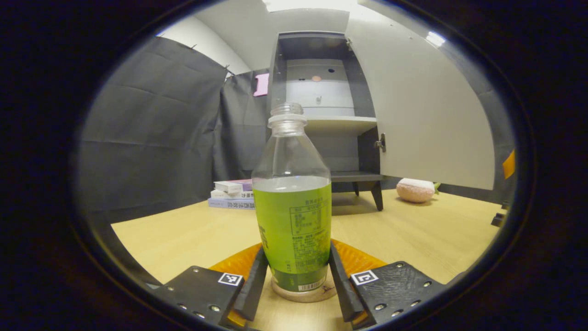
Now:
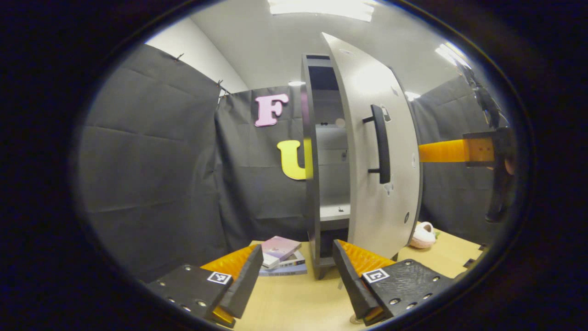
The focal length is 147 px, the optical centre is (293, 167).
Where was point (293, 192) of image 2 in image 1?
hidden
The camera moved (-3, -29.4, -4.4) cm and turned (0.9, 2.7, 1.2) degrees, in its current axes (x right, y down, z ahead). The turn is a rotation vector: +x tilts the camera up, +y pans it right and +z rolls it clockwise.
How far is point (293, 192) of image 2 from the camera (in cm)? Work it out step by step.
Same point in image 1: hidden, so can't triangulate
Depth by eye ≈ 51.8 cm
